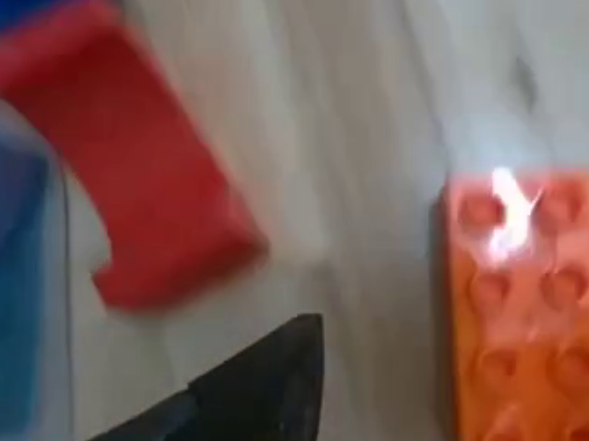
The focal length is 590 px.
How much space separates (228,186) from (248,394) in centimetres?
7.3

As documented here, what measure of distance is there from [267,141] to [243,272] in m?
0.033

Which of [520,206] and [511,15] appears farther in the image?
[511,15]

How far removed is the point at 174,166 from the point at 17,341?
0.059 meters

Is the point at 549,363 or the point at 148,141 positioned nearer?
the point at 549,363

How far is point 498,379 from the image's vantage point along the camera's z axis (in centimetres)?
11.1

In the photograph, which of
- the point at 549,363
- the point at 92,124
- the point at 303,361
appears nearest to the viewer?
the point at 303,361

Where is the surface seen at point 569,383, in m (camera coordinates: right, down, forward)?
(0.054, 0.032, 0.108)

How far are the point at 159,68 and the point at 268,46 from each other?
1.11 inches

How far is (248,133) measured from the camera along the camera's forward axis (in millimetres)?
153

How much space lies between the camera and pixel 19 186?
15.8 centimetres

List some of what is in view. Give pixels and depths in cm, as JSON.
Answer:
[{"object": "red block", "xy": [117, 166], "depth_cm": 13.8}, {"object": "orange brick", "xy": [527, 319], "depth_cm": 11.2}]

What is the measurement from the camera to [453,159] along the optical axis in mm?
143

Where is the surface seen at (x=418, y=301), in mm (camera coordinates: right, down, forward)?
(30, 19, 139)

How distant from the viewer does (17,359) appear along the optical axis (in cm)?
15.5

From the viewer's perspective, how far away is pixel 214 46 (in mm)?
158

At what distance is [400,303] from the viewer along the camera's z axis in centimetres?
14.0

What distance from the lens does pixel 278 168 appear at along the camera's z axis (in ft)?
0.494
